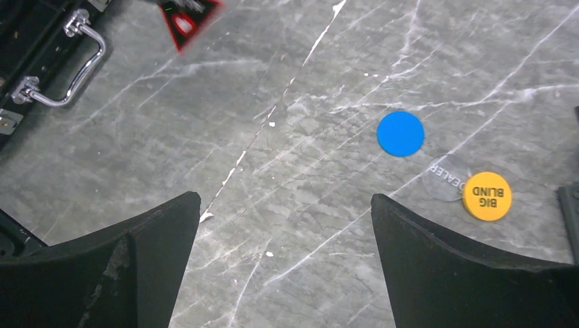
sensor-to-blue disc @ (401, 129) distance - 0.323 m
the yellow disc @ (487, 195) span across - 0.052 m
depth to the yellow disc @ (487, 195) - 0.302 m
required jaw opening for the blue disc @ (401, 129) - 0.051 m
